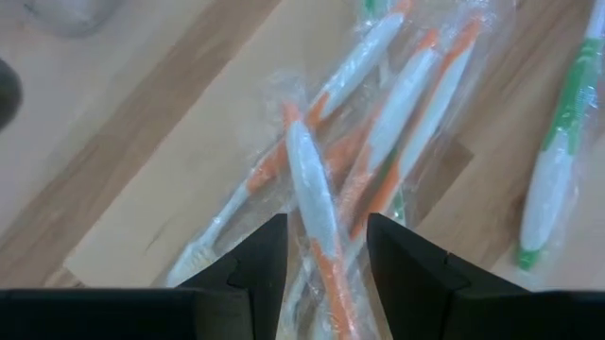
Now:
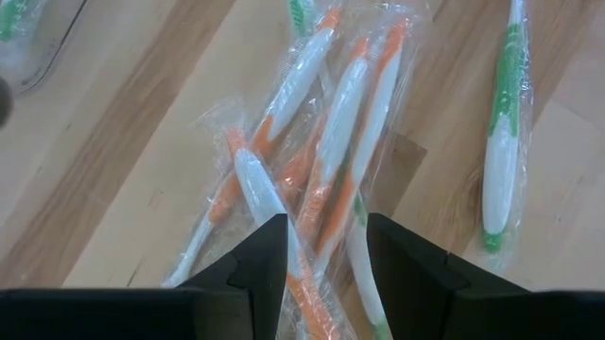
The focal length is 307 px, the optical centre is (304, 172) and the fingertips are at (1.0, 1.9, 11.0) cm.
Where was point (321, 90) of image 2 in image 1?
[379, 76]
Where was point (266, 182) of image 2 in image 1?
[313, 158]
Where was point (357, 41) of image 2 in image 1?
[428, 30]
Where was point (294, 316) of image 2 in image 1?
[318, 297]
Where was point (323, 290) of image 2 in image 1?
[352, 276]
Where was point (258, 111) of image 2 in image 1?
[314, 87]
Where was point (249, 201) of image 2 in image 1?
[294, 174]
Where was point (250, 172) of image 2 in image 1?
[301, 144]
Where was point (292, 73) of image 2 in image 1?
[357, 52]
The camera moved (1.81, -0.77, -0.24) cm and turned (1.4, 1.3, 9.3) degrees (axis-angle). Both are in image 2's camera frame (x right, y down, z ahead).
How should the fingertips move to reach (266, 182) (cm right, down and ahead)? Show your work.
In image 1: (313, 158)
Lens distortion: small
Corrected for the turn = (313, 158) rotated by (-1.4, -1.3, -9.3) degrees = (304, 165)
Parallax in x = 304 - 266 = 38 px
Pixels from centre = 304 - 304 = 0 px
Depth = (focal length * move right - pixels from centre * move ahead) / parallax = (307 * 1.81 - 0 * (-0.24)) / 38 = (555.67 - 0) / 38 = 555.67 / 38 = 14.6 cm
Right of the camera = (x - centre x) * depth / focal length = (266 - 304) * 14.6 / 307 = -1.8 cm
Down from the camera = (y - centre y) * depth / focal length = (182 - 172) * 14.6 / 307 = 0.5 cm
From the fingertips = (right, down, depth) - fingertips = (-1.8, 0.5, 14.6) - (1.0, 1.9, 11.0) = (-2.8, -1.4, 3.6) cm
Between the fingers? no
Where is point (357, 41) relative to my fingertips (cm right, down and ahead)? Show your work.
In image 1: (428, 30)
Lens distortion: small
Corrected for the turn = (428, 30) rotated by (-1.4, -1.3, -9.3) degrees = (395, 23)
Parallax in x = 395 - 357 = 38 px
Pixels from centre = 395 - 304 = 91 px
Depth = (focal length * move right - pixels from centre * move ahead) / parallax = (307 * 1.81 - 91 * (-0.24)) / 38 = (555.67 - (-21.84)) / 38 = 577.51 / 38 = 15.2 cm
Right of the camera = (x - centre x) * depth / focal length = (357 - 304) * 15.2 / 307 = 2.6 cm
Down from the camera = (y - centre y) * depth / focal length = (41 - 172) * 15.2 / 307 = -6.5 cm
From the fingertips = (right, down, depth) - fingertips = (2.6, -6.5, 15.2) - (1.0, 1.9, 11.0) = (1.6, -8.4, 4.2) cm
Between the fingers? no
